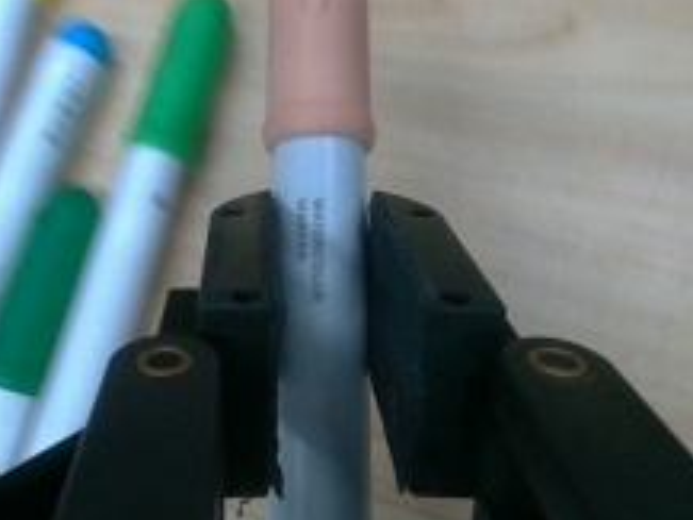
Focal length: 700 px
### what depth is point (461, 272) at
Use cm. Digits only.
8.5

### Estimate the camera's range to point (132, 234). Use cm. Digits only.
14.9

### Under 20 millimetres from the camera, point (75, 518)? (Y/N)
N

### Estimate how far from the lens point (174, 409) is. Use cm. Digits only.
6.5

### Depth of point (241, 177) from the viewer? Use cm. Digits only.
16.8

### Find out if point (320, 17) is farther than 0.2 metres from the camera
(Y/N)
N

